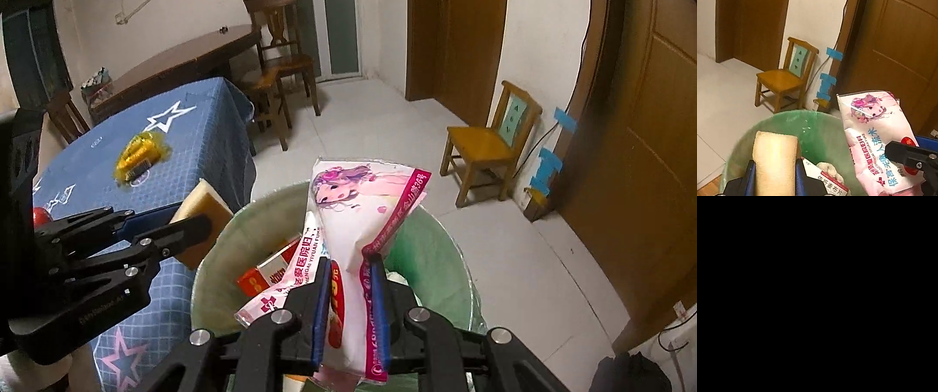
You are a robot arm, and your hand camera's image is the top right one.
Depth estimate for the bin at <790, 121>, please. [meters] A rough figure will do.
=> 0.26 meters
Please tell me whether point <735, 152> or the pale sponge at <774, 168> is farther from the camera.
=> Point <735, 152>
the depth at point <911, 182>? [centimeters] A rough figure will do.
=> 13 centimeters
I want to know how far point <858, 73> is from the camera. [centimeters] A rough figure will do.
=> 135 centimeters
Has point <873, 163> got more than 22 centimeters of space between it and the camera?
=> No
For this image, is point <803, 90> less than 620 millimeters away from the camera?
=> No
